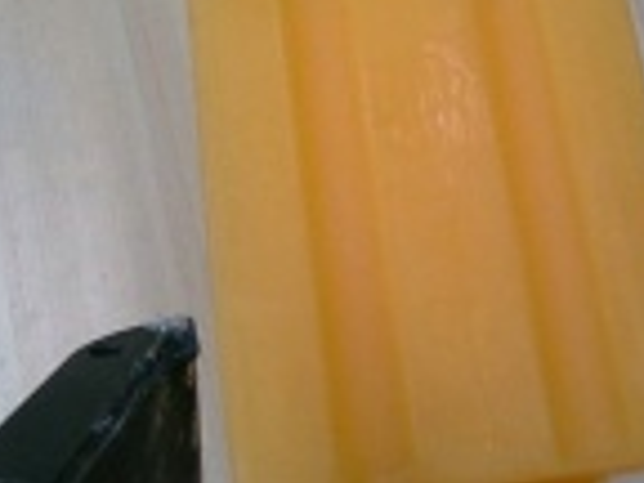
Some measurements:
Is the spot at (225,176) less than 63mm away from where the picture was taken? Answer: no
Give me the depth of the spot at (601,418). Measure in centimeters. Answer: around 13.4cm
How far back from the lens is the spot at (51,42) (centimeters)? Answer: around 26.2cm
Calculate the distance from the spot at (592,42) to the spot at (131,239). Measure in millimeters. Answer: around 129mm
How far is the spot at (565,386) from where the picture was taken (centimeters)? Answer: around 13.5cm
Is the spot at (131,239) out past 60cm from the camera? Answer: no
